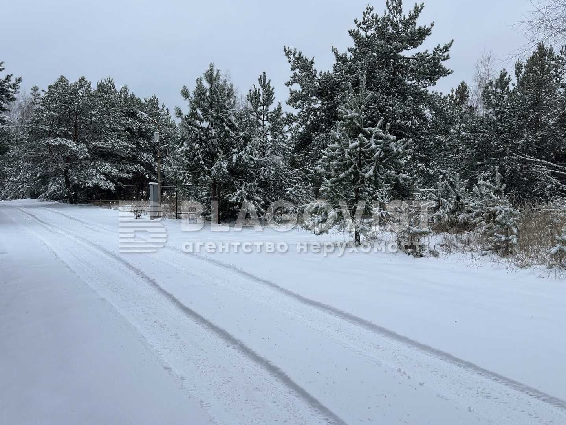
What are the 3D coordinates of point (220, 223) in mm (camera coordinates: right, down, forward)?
(-2626, 477, 15058)

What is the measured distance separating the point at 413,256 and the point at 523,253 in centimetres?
198

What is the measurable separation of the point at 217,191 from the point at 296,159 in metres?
4.25

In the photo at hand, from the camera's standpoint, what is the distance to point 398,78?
15835 millimetres

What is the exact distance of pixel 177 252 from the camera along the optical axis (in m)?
8.20

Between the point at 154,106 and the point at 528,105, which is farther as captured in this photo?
the point at 154,106

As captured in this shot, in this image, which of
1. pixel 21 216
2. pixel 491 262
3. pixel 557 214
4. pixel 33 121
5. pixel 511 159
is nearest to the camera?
pixel 491 262

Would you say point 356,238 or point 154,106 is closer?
point 356,238

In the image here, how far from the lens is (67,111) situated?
28.6 meters

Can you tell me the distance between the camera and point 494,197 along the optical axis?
291 inches

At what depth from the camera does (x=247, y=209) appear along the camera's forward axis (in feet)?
46.9

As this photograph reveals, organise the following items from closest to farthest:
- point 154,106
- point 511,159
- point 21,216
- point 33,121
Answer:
point 511,159, point 21,216, point 33,121, point 154,106

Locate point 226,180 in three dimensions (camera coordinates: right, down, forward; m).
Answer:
(-2.33, -1.29, 14.72)

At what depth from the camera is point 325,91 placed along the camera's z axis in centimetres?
1620

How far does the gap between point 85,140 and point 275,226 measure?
78.6 feet

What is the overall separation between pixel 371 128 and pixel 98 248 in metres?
7.51

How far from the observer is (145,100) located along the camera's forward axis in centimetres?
3568

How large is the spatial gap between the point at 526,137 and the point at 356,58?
24.8 ft

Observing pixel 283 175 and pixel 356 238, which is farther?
pixel 283 175

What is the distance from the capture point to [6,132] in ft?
73.7

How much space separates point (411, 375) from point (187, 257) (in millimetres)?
5549

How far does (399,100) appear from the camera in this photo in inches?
619

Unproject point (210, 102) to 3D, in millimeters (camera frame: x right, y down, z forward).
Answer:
(-2975, -4511, 14826)
